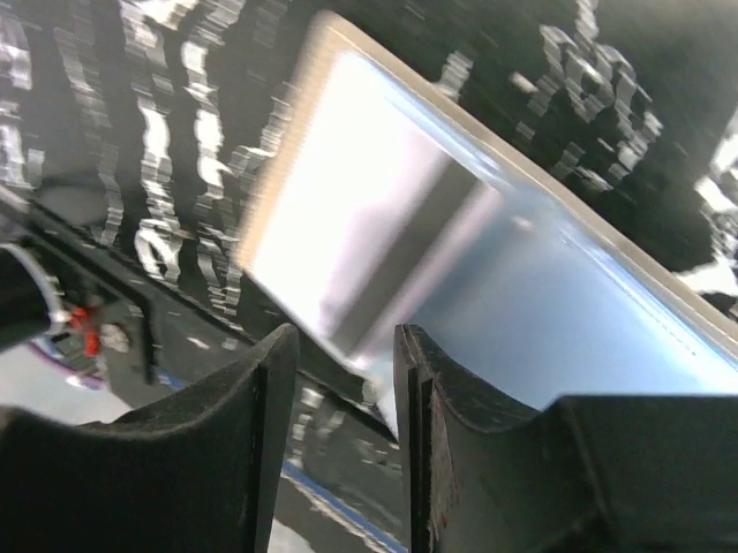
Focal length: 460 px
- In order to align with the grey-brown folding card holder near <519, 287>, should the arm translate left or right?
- Right, as far as I can tell.
